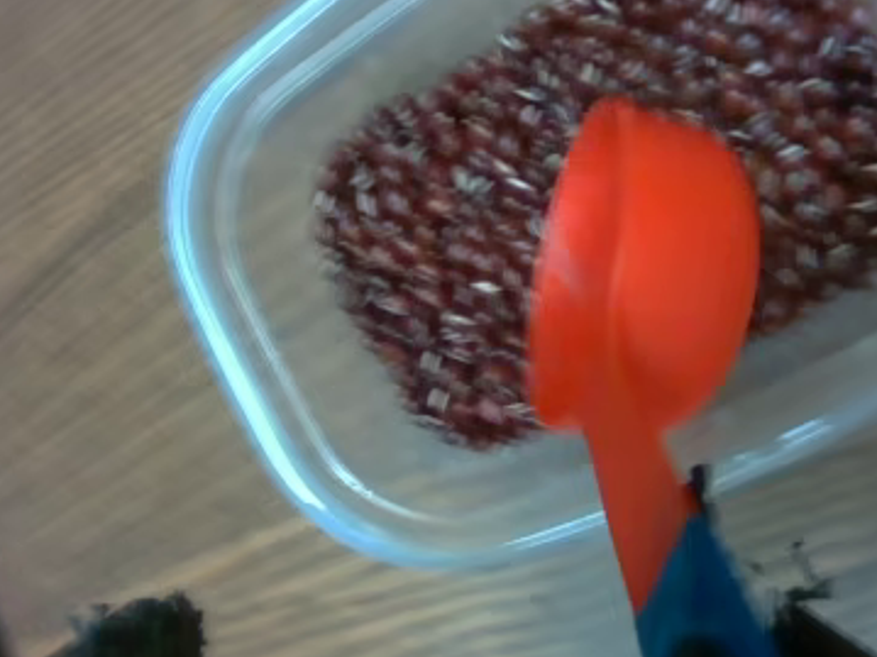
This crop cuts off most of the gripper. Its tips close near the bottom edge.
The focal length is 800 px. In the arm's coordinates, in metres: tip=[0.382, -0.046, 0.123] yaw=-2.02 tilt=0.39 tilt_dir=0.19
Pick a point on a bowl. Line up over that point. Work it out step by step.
Bowl: at (255, 111)
Spot straight below the gripper: (561, 500)
Error right in the picture: about -0.066 m
Error up in the picture: about 0.076 m
Picture right, in the arm's axes = (cos(yaw), sin(yaw)) = (cos(-2.02), sin(-2.02)) = (-0.434, -0.901)
Picture up, in the arm's axes = (-sin(yaw), cos(yaw)) = (0.901, -0.434)
Move = error right * picture right + error up * picture up = -0.066 * (-0.434, -0.901) + 0.076 * (0.901, -0.434) = (0.097, 0.026) m
Target = tip + move = (0.382, -0.046) + (0.097, 0.026) = (0.479, -0.020) m
Distance to move = sqrt(0.097^2 + 0.026^2) = 0.100 m
Lined up before moving (within 0.02 m)? 0.100 >= 0.02, so no
